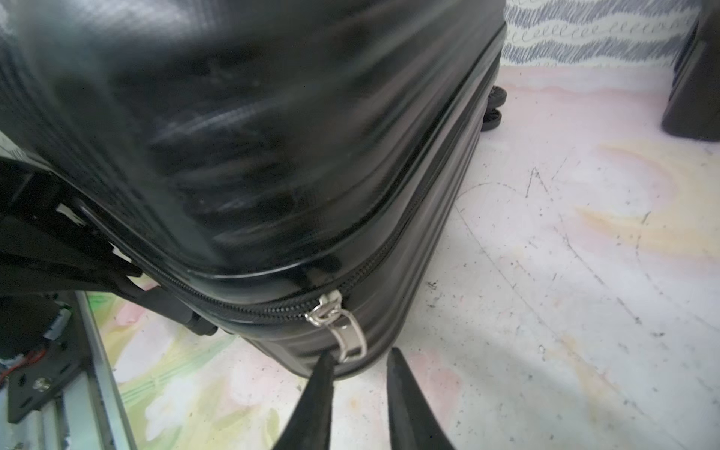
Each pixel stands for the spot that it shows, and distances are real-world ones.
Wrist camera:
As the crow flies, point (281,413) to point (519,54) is 25 inches.
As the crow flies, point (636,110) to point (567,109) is 3 inches.
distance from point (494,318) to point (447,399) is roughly 3 inches
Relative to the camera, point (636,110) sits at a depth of 13 inches.
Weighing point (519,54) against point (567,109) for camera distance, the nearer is point (567,109).
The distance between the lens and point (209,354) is 10 inches.
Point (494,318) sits 8 inches from the camera.
